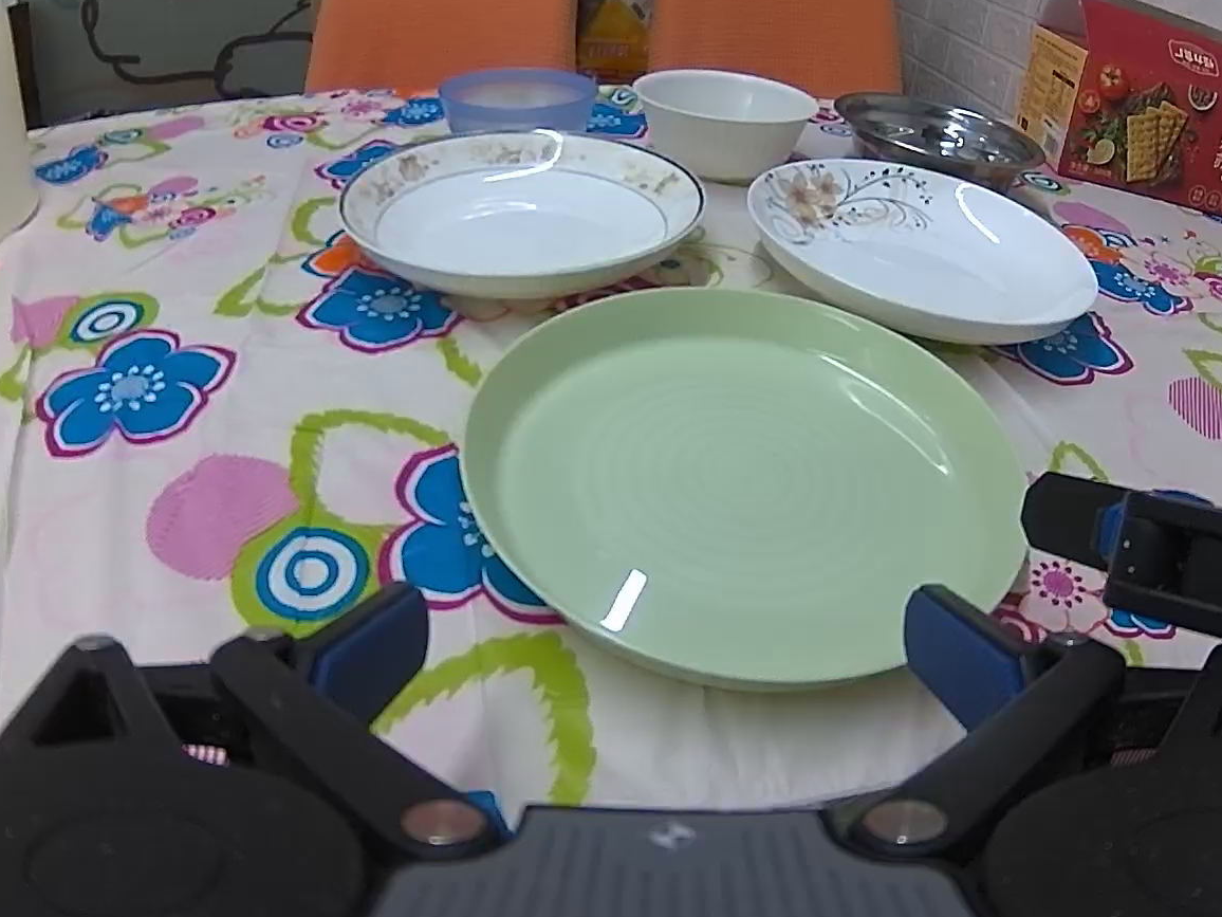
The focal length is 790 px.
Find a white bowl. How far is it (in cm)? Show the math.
Position in the image: (721, 124)
Endpoints: (644, 110), (797, 140)
Apparent size = √((797 − 644)² + (140 − 110)²) = 156 px
True size ≈ 9.1 cm
Distance = focal length × true size / apparent size = 790 × 9.1 / 156 = 46.1 cm
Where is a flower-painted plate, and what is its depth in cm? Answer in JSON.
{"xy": [927, 253], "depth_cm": 41.1}
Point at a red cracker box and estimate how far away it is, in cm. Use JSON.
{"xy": [1144, 101], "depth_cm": 53.0}
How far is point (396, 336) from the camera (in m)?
0.304
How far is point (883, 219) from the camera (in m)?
0.427
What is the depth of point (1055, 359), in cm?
34.2
